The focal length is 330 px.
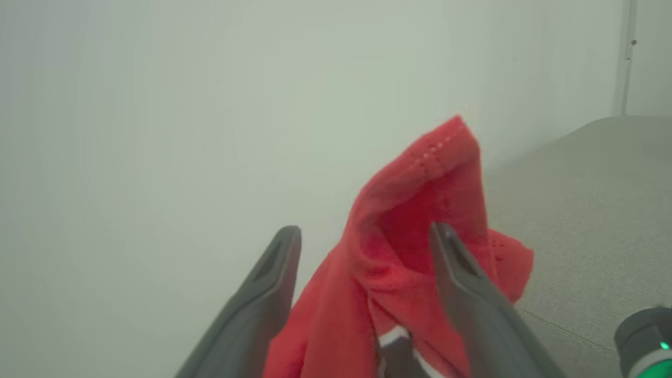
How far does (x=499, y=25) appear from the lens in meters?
0.836

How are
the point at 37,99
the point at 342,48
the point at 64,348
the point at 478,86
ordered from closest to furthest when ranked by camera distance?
the point at 37,99
the point at 64,348
the point at 342,48
the point at 478,86

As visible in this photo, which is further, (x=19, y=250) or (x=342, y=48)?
(x=342, y=48)

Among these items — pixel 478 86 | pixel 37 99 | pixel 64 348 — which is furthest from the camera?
pixel 478 86

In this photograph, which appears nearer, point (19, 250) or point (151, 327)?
point (19, 250)

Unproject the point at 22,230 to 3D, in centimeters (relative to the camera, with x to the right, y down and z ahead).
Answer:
(-40.0, 5.4, 44.3)

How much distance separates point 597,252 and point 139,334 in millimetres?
719

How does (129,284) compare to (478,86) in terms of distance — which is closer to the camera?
(129,284)

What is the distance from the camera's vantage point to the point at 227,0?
1.677ft

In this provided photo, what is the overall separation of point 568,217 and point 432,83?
1.404ft

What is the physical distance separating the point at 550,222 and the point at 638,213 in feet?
0.409

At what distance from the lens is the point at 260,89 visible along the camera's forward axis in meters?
0.566

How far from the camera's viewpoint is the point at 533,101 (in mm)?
1033

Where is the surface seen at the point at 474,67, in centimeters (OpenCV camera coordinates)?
(35.8, -31.4, 82.6)

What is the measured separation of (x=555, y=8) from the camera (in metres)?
0.954

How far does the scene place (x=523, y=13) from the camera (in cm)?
87.4

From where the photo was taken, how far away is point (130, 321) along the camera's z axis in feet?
1.749

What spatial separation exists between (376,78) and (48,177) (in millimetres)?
552

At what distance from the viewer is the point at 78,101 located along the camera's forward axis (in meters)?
0.448

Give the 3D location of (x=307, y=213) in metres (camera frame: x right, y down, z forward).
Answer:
(-0.053, 0.049, 0.669)

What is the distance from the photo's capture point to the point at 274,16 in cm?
55.1

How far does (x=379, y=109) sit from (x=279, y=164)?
0.249 m

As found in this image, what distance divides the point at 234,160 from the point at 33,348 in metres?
0.387
